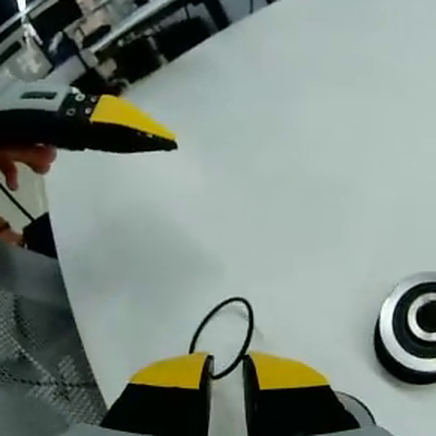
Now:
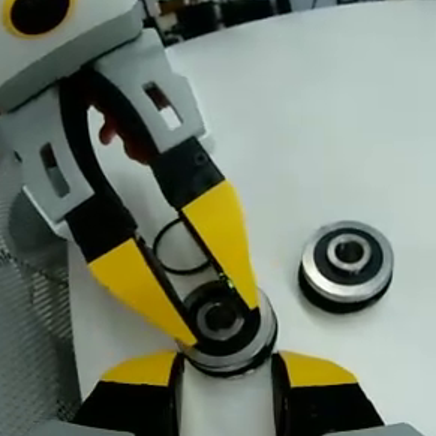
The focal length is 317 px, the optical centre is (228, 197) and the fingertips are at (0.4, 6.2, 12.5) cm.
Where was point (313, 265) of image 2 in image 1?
[394, 339]
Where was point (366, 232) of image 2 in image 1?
out of view
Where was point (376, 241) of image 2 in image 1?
out of view
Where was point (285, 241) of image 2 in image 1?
[346, 308]
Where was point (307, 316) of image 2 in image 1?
[392, 389]
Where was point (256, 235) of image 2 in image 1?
[309, 313]
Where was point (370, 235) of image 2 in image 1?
out of view
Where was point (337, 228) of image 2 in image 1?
[410, 287]
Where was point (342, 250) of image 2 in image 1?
[424, 317]
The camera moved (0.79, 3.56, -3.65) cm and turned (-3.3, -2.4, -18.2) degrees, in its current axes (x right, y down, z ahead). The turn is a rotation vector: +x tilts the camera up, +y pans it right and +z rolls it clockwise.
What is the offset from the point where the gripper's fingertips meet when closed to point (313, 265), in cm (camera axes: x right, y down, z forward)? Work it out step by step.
In image 1: (394, 339)
Lens distortion: too large to triangulate
Depth by eye ≈ 13.1 cm
Right of the camera ≈ 3.7 cm
Down from the camera ≈ 2.9 cm
Offset = (right, down, depth) − fingertips = (3.7, 2.9, 13.1) − (0.4, 6.2, 12.5) = (3.3, -3.3, 0.6) cm
Between the fingers? no
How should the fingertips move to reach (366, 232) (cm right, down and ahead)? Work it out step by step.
In image 1: out of view, so can't triangulate
Depth by eye ≈ 13.6 cm
Right of the camera ≈ 6.4 cm
Down from the camera ≈ 1.6 cm
Offset = (right, down, depth) − fingertips = (6.4, 1.6, 13.6) − (0.4, 6.2, 12.5) = (6.0, -4.6, 1.1) cm
Between the fingers? no
